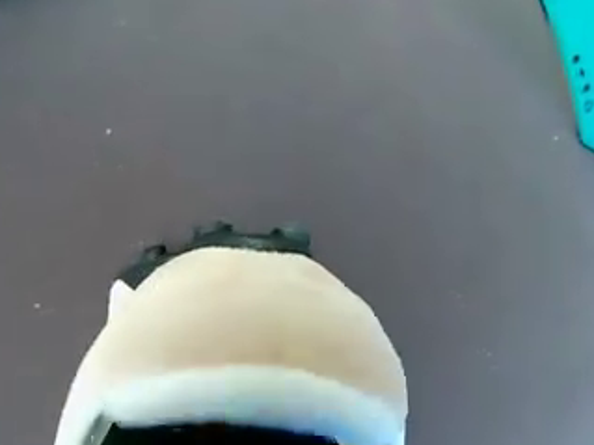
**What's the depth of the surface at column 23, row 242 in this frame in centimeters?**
14.0

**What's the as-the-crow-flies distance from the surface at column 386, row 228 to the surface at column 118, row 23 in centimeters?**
16.8

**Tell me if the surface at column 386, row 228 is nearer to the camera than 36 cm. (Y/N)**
Y

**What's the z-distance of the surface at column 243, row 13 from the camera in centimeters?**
18.4

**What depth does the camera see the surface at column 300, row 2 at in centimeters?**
19.4

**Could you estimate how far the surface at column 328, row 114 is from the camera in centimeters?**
18.3

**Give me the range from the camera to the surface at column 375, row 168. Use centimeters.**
18.3

